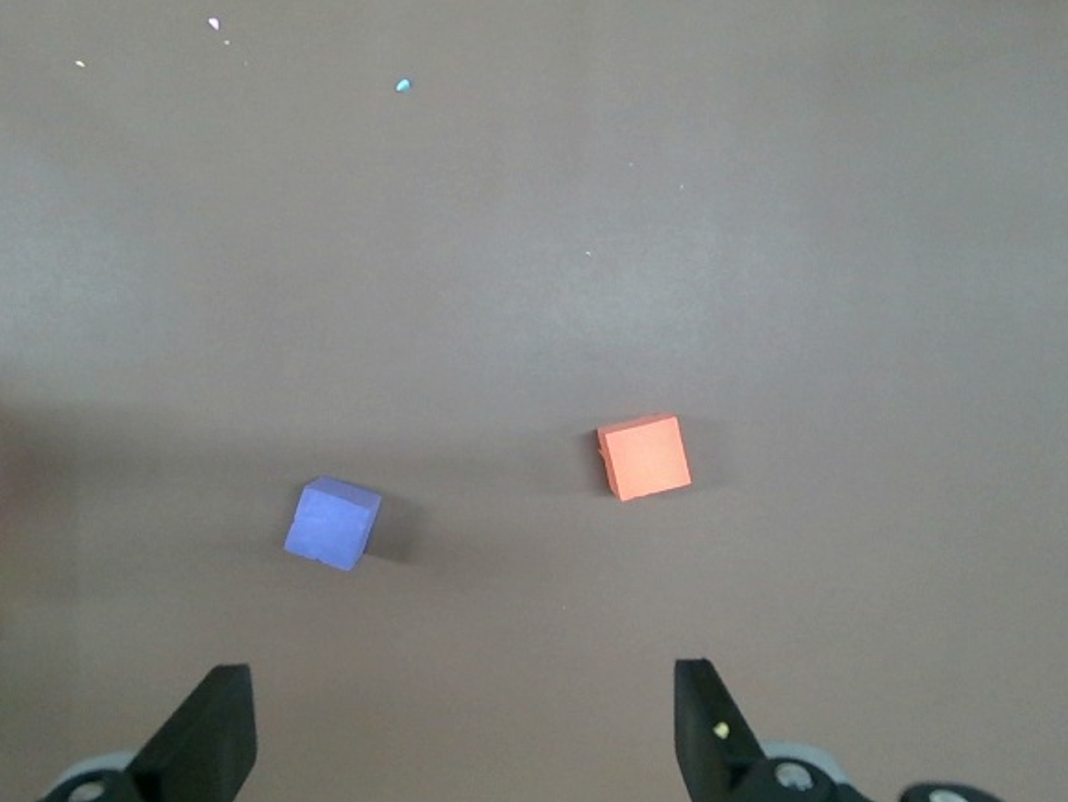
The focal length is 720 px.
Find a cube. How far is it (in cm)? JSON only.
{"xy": [337, 510], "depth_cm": 60.9}
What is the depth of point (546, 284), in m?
0.649
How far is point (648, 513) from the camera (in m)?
0.666
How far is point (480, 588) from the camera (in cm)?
67.3
